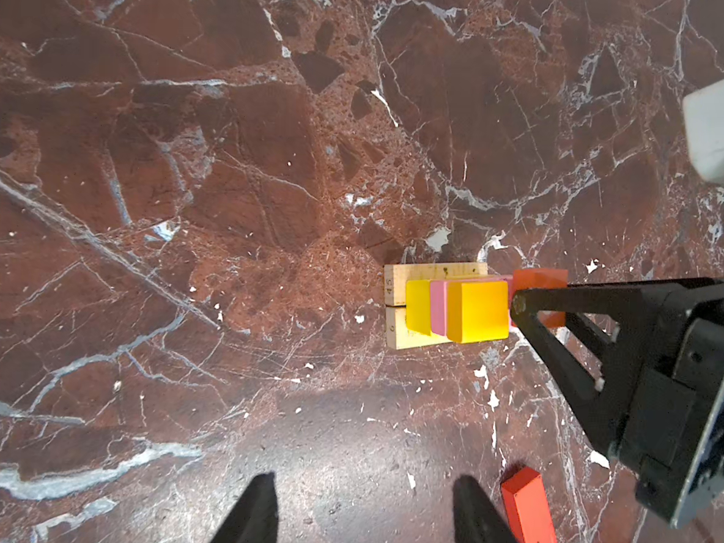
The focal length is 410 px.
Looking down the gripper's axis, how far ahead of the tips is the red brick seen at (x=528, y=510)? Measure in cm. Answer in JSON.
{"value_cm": 13.8}

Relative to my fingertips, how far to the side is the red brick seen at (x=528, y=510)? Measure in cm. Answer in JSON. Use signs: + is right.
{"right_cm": 12.1}

